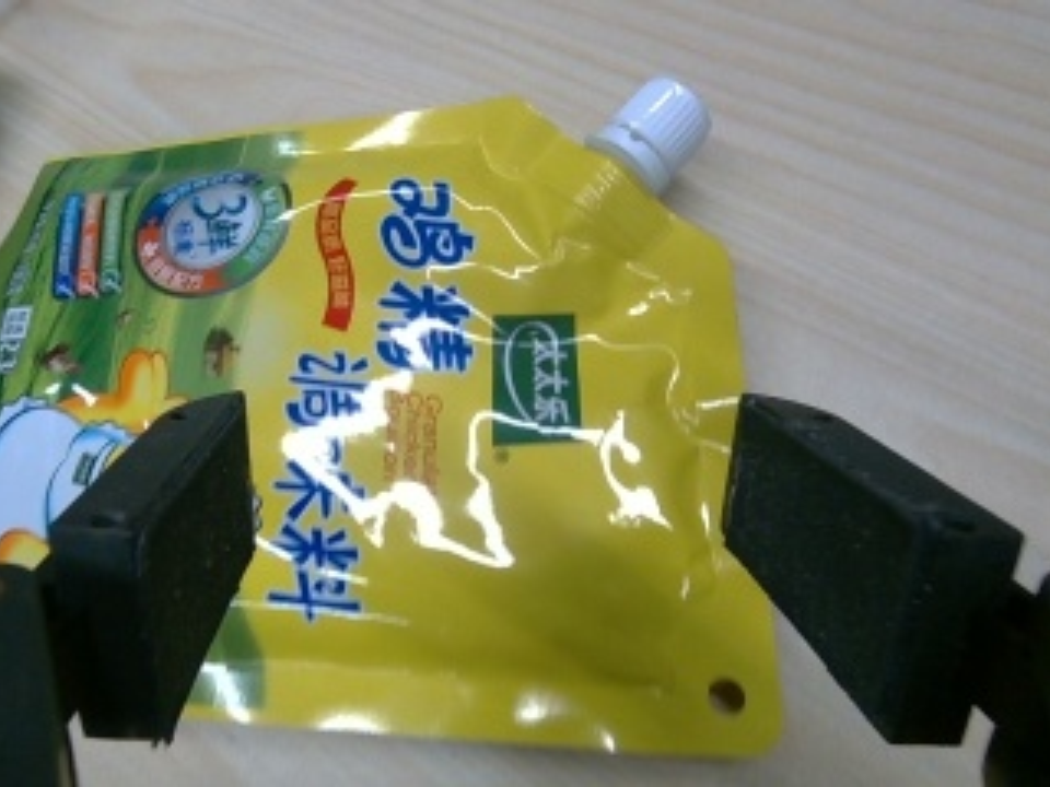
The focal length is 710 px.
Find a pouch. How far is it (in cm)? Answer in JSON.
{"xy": [418, 378], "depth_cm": 15.9}
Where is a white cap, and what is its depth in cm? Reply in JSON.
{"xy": [654, 129], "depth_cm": 15.9}
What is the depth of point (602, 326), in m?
0.16
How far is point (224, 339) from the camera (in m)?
0.17
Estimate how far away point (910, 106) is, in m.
0.17
